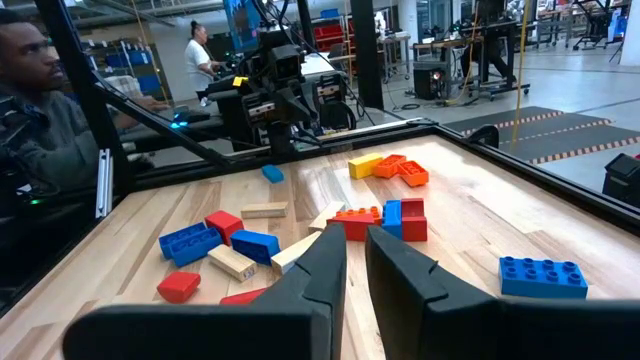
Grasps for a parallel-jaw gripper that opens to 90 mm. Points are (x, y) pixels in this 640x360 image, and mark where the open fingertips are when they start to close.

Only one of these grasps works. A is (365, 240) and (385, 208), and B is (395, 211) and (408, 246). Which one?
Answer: B

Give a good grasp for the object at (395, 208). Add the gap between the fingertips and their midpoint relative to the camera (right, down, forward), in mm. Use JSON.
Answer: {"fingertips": [[379, 216], [433, 238]], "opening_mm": 87, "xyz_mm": [100, 58, 424]}

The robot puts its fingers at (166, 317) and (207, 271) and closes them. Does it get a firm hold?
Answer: Yes

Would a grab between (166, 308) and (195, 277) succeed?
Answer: Yes

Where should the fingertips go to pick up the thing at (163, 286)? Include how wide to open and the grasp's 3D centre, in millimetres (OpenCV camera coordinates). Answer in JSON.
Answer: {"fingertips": [[156, 316], [197, 270]], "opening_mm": 75, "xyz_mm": [-171, 127, 372]}

